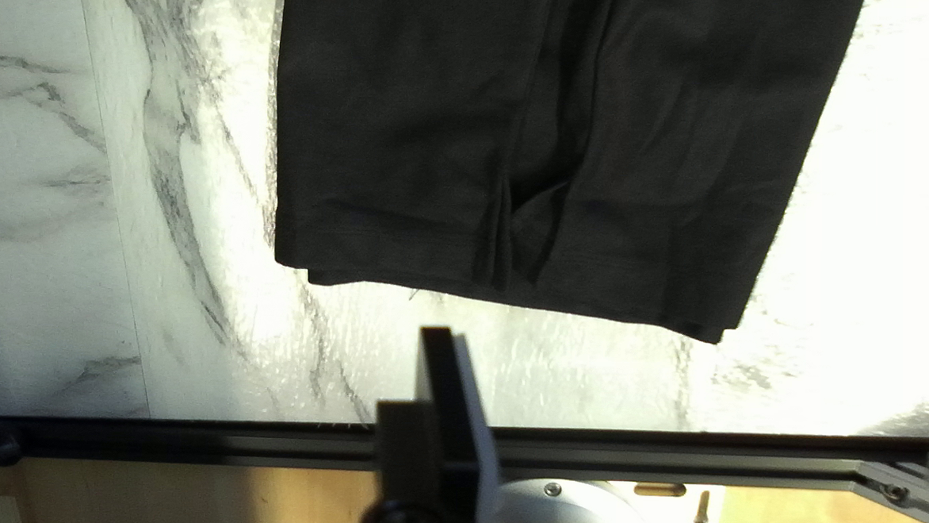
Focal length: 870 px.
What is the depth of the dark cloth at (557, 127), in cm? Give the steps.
Physical size: about 23.7 cm
Opposite edges: (277, 125), (813, 129)
Size in pixels = sqrt((813 - 277)^2 + (129 - 125)^2) = 536 px
Distance from the camera = focal length * physical size / size in pixels = 870 * 23.7 / 536 = 38.5 cm
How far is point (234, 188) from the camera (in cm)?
43.8
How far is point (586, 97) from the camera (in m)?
0.38
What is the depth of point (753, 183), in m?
0.39
